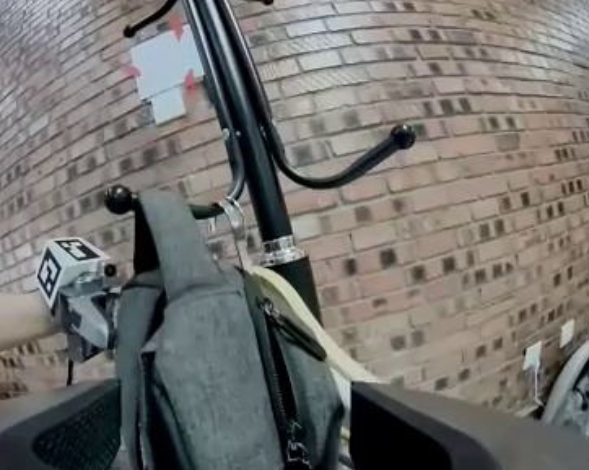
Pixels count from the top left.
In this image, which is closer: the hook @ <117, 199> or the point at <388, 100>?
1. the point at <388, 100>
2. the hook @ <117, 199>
2
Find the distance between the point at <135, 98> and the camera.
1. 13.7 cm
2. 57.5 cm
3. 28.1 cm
2
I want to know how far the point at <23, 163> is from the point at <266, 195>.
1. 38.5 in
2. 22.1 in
1
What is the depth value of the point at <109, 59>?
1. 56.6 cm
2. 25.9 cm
1
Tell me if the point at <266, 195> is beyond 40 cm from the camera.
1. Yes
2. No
2
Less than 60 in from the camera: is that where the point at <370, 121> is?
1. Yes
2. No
1
